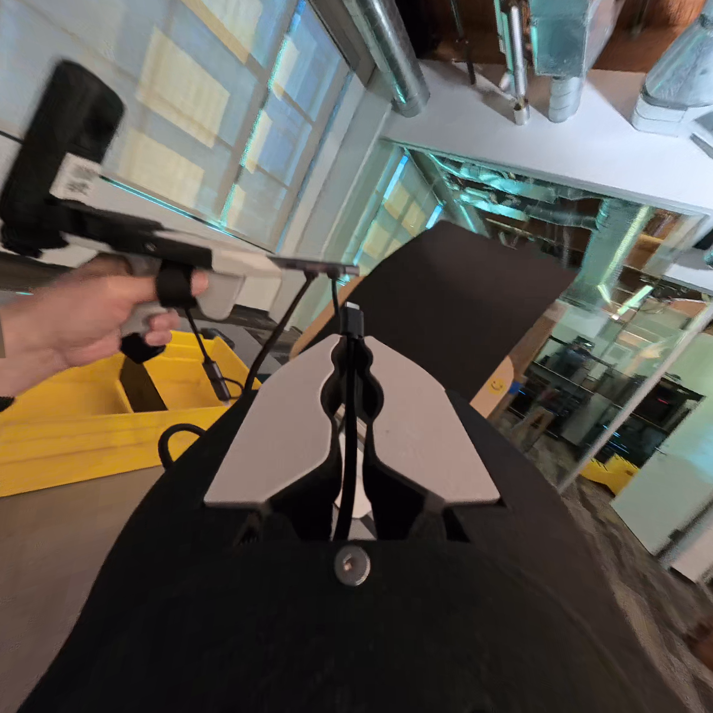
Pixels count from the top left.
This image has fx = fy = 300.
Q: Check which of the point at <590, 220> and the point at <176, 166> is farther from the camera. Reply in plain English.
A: Of the point at <590, 220> and the point at <176, 166>, the more distant from the viewpoint is the point at <590, 220>.
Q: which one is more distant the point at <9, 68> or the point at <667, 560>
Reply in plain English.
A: Of the point at <9, 68> and the point at <667, 560>, the camera is farther from the point at <667, 560>.
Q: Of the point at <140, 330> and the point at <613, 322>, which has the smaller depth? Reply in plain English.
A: Between the point at <140, 330> and the point at <613, 322>, the one closer to the camera is the point at <140, 330>.
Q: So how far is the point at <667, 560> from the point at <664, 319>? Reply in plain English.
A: Measured point to point, the point at <667, 560> and the point at <664, 319> are 2.89 metres apart.
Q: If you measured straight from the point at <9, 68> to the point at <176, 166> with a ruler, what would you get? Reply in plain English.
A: The vector from the point at <9, 68> to the point at <176, 166> has a length of 0.91 metres.
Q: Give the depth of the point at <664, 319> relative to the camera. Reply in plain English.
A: The distance from the camera to the point at <664, 319> comes out to 3.94 metres.
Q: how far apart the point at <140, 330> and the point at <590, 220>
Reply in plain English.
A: The Euclidean distance from the point at <140, 330> to the point at <590, 220> measures 4.70 metres.
